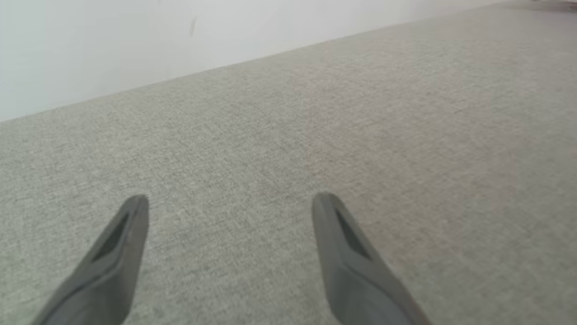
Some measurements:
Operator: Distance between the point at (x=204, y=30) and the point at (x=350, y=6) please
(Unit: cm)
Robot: 22.1 centimetres
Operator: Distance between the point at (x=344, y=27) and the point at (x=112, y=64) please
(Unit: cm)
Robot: 32.6 centimetres
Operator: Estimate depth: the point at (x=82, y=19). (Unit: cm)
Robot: 38.5 centimetres
